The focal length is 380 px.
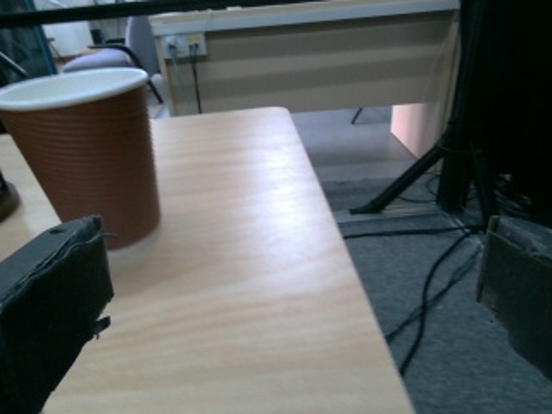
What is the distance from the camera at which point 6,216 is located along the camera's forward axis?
1.003 ft

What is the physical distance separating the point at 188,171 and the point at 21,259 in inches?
11.90

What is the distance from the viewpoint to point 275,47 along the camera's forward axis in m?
1.48

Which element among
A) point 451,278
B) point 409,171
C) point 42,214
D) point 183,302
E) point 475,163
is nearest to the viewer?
point 183,302

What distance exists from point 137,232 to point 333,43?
1449 millimetres

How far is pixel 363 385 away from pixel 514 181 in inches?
55.31

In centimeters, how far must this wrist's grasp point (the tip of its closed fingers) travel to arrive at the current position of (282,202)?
18.7

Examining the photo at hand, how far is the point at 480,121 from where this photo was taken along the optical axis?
124.7cm

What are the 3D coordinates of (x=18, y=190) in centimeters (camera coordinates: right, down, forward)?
(-25.3, -1.6, 35.6)

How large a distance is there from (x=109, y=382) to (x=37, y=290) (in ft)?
0.42

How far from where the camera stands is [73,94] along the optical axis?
259 mm

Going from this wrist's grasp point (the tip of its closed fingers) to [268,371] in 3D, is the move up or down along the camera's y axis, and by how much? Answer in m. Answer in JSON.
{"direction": "down", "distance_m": 0.068}

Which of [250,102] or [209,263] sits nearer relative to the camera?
[209,263]

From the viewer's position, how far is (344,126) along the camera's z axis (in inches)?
93.44

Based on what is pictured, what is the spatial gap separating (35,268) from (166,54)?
5.132 ft

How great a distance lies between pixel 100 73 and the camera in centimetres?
26.5

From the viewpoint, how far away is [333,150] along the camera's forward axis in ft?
6.77

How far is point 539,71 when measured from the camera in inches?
43.96

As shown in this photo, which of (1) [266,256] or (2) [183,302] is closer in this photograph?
(2) [183,302]

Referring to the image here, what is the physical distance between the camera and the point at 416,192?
1571 mm

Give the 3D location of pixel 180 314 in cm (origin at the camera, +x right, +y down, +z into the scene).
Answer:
(-5.2, 5.9, 20.2)

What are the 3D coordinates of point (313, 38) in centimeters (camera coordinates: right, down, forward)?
(14.5, -66.2, 147.8)

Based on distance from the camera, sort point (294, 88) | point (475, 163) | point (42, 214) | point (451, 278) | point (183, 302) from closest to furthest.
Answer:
1. point (183, 302)
2. point (42, 214)
3. point (451, 278)
4. point (475, 163)
5. point (294, 88)

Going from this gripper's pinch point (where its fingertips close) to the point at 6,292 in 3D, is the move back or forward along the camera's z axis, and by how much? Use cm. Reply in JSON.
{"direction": "back", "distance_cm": 5.4}

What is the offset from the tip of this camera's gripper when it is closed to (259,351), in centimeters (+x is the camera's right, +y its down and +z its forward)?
(-1.2, 6.2, 6.6)

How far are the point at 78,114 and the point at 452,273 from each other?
1.17 meters

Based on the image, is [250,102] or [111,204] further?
[250,102]
